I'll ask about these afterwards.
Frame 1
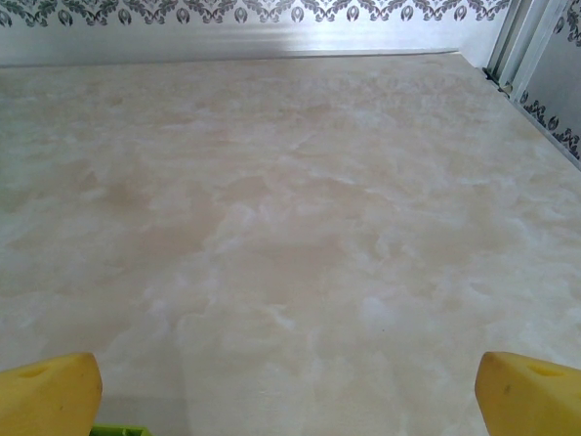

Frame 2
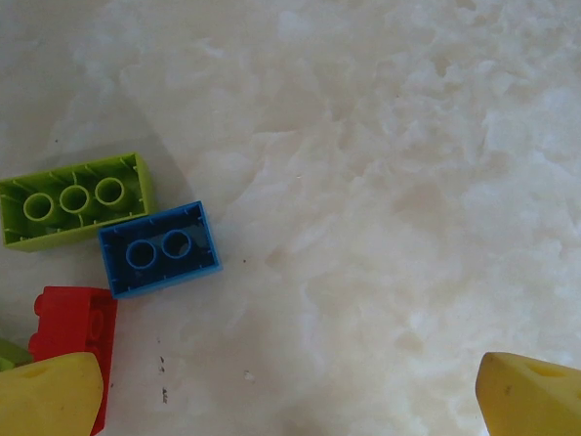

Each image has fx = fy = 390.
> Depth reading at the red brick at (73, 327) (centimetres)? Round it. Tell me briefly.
I'd say 15 cm.
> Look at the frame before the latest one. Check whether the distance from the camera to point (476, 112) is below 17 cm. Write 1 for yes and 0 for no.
0
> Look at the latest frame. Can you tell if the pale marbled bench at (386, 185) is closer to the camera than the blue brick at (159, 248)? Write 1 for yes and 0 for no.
0
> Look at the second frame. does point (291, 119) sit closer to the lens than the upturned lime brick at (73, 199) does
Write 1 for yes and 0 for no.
0
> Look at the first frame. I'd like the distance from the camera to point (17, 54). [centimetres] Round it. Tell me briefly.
I'd say 41 cm.
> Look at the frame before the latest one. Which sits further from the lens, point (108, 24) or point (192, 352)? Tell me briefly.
Farther: point (108, 24)
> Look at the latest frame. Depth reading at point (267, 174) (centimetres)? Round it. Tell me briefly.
The camera is 21 cm from point (267, 174).
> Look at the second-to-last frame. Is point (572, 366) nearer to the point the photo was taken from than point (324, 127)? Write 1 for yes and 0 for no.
1
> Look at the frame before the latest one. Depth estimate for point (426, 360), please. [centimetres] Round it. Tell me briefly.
Around 18 cm.
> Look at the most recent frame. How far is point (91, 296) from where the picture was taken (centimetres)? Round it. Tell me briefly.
16 cm.
